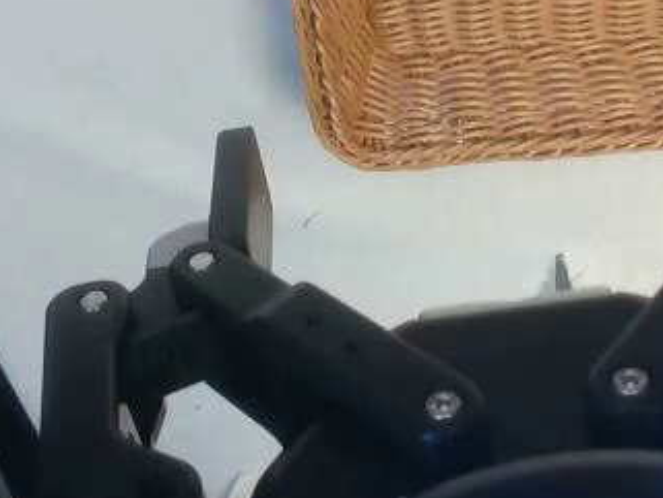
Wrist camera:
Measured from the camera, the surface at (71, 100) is 68.1 cm away.
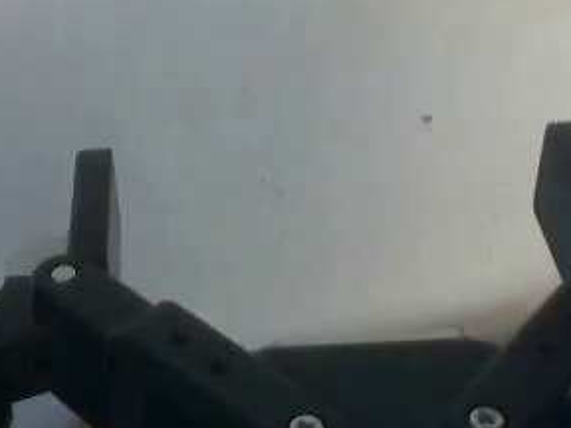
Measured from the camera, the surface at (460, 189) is 37.8 cm away.
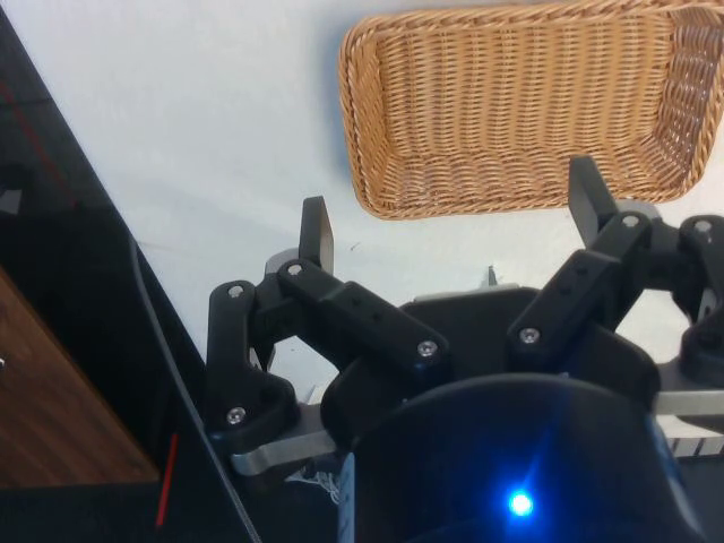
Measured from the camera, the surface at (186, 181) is 67.8 cm away.
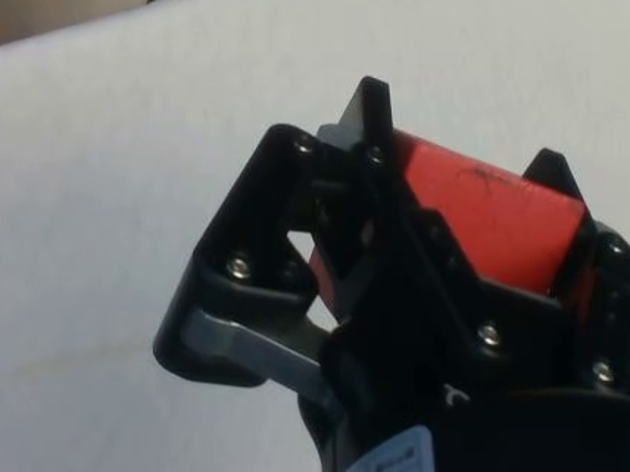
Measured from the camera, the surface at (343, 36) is 48.9 cm away.
